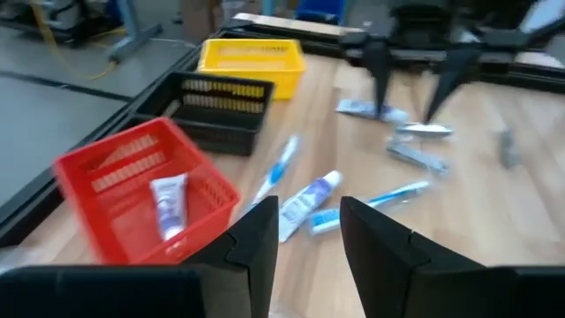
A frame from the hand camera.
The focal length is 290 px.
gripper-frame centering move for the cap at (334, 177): 4.4 cm to the right; 6.9 cm down
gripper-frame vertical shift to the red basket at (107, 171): 5.6 cm down
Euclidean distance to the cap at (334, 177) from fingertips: 21.4 cm
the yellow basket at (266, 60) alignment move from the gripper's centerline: 4.5 cm to the left; 5.1 cm up
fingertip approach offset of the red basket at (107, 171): 17.9 cm
